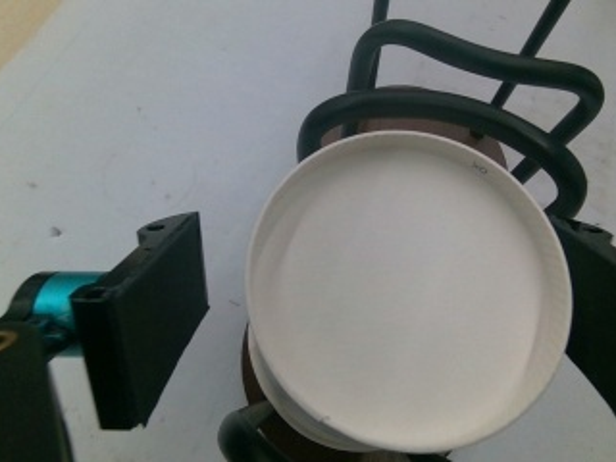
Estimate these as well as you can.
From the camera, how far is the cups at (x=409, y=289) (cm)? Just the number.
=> 7.3
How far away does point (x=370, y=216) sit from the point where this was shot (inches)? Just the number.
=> 2.6
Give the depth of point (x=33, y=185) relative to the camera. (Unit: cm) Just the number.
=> 23.2
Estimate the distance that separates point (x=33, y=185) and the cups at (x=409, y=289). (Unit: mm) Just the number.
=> 232
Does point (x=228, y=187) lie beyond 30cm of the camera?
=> No.
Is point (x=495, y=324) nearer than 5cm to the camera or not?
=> No.
